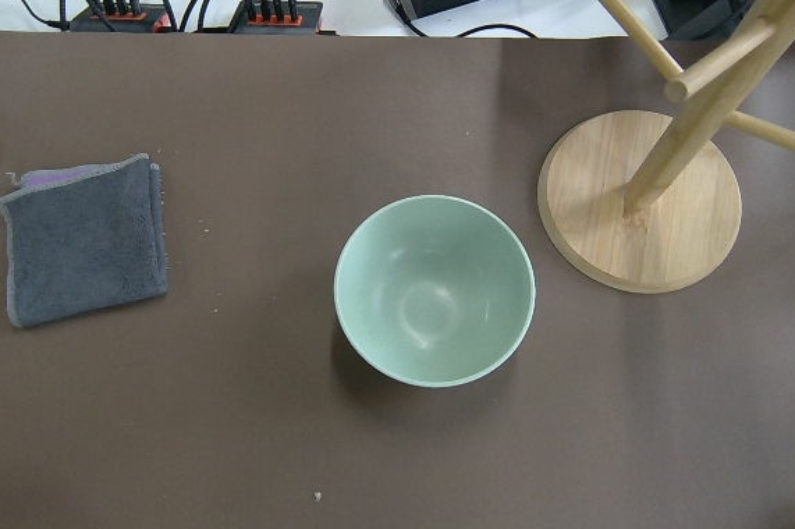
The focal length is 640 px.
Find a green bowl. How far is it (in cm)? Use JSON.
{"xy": [436, 288], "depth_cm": 47.6}
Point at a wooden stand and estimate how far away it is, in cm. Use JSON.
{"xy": [639, 195], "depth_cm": 46.7}
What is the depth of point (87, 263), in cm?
50.6
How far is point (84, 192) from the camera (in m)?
0.527
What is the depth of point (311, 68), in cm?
56.4
